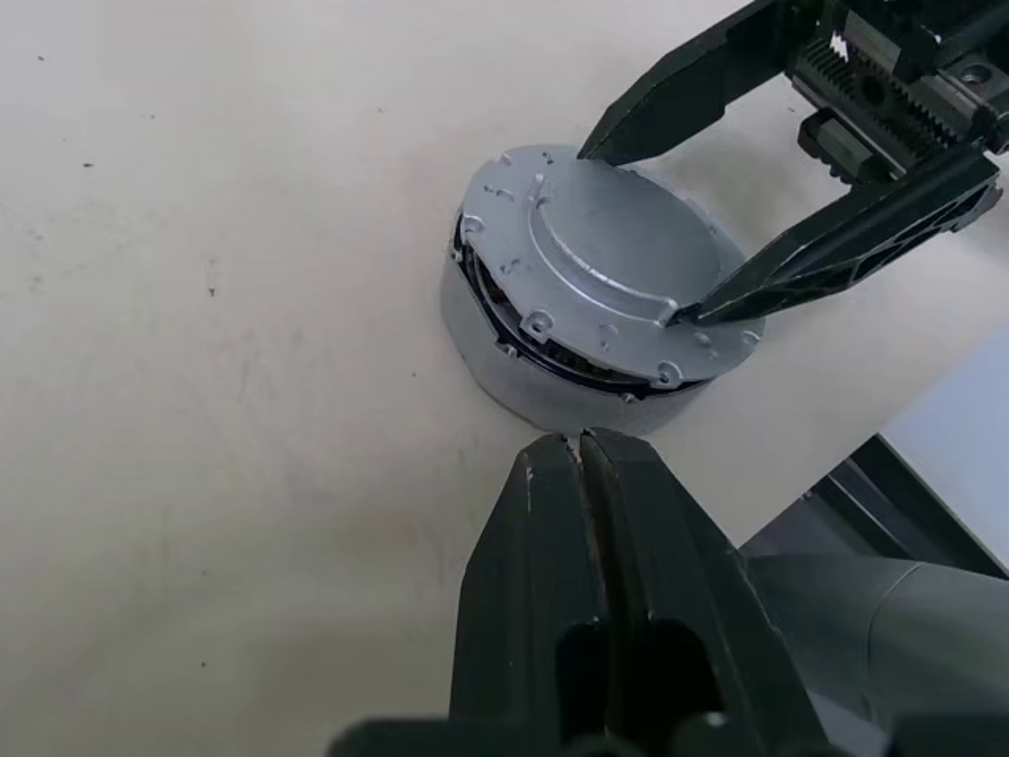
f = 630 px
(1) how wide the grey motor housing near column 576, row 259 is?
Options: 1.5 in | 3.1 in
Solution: 3.1 in
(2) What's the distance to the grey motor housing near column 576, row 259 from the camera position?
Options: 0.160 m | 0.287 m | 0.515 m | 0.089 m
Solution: 0.160 m
